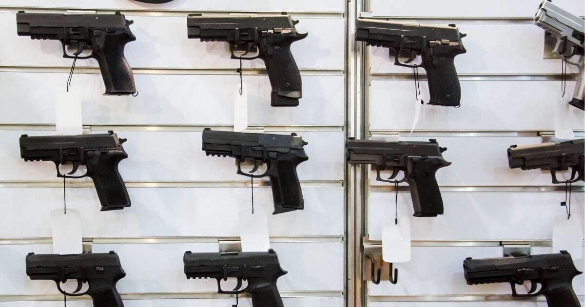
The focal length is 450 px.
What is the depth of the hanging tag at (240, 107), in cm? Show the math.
Endpoints: (243, 82), (243, 131)
Real span ≈ 27.5 cm
Span in the image = 131 - 82 = 49 px
Distance = focal length · real span / span in the image = 450 · 27.5 / 49 = 252.6 cm
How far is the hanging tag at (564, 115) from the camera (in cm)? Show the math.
Endpoints: (557, 91), (565, 139)
Real span ≈ 28.7 cm
Span in the image = √((565 - 557)² + (139 - 91)²) = 49 px
Distance = focal length · real span / span in the image = 450 · 28.7 / 49 = 263.6 cm
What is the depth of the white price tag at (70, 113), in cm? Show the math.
Endpoints: (69, 85), (72, 135)
Real span ≈ 27.3 cm
Span in the image = √((72 - 69)² + (135 - 85)²) = 50 px
Distance = focal length · real span / span in the image = 450 · 27.3 / 50 = 245.7 cm
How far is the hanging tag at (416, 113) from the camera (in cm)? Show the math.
Endpoints: (417, 94), (410, 136)
Real span ≈ 24.5 cm
Span in the image = √((417 - 410)² + (136 - 94)²) = 43 px
Distance = focal length · real span / span in the image = 450 · 24.5 / 43 = 256.4 cm
